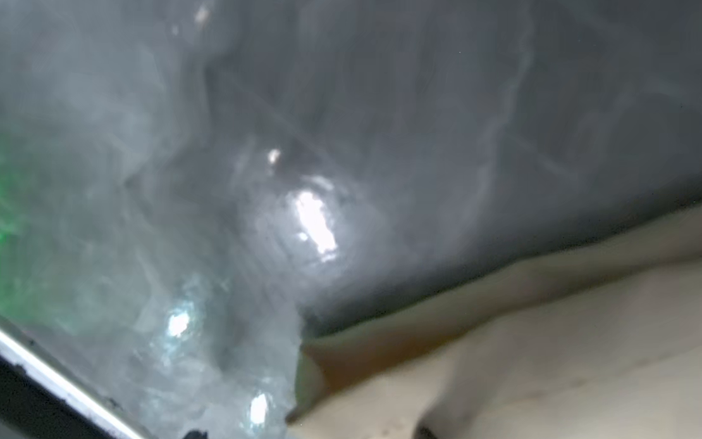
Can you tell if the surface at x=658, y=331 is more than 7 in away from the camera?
no
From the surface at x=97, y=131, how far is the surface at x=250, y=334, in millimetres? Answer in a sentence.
The vector from the surface at x=97, y=131 to the surface at x=250, y=334 has a length of 51 mm.
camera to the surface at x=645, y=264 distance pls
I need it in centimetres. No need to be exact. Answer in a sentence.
Measured from the camera, the surface at x=645, y=264 is 8 cm away.
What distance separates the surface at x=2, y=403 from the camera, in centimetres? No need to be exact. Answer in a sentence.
From where the picture was taken, the surface at x=2, y=403 is about 9 cm away.
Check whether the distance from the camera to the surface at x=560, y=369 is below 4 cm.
no
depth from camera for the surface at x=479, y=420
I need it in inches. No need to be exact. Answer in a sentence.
Along the camera's viewing axis, the surface at x=479, y=420 is 4 in out.
